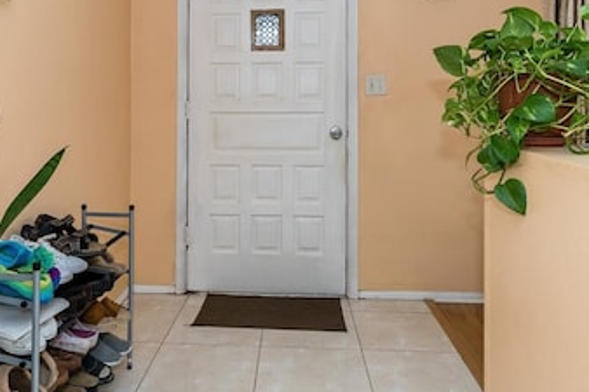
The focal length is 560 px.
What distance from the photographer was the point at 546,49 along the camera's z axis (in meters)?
1.24

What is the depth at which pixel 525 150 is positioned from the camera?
1360 millimetres

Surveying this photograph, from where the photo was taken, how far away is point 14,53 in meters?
1.93

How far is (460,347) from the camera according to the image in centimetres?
268

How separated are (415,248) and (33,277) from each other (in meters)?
2.41

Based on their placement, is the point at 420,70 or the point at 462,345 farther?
the point at 420,70

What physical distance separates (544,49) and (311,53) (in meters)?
2.14

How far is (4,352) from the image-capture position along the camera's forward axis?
154cm

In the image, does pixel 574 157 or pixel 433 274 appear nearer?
pixel 574 157

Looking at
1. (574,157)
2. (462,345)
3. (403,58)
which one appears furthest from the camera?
(403,58)

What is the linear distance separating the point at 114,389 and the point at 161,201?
1438 mm

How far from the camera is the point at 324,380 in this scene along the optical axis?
7.52ft

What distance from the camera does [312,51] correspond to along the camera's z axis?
129 inches

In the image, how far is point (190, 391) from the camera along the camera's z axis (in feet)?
7.08

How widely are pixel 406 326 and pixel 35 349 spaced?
197cm

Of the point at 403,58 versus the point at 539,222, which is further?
the point at 403,58

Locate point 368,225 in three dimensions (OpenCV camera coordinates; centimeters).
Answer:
(43, 17, 339)

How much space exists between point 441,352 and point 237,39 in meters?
2.02

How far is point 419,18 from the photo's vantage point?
325 cm

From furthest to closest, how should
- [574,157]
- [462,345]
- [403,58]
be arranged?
[403,58] > [462,345] > [574,157]

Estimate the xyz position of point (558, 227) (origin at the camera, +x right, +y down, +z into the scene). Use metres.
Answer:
(0.53, 0.06, 1.17)

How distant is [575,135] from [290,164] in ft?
7.08

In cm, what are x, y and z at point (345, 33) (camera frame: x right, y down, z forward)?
(30, -95, 326)
